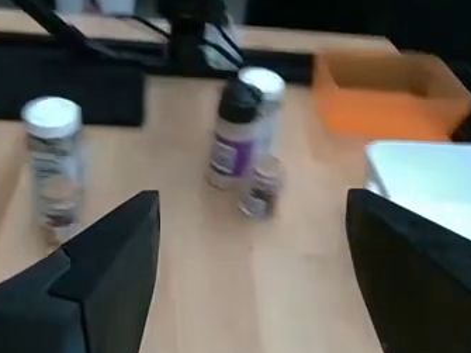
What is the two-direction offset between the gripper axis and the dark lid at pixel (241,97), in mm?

19 mm right, then 70 mm down.

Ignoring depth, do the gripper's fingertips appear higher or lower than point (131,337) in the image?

Higher.

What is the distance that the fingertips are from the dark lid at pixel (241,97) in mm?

Approximately 335 mm.

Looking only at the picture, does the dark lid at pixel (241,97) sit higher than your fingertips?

Yes.

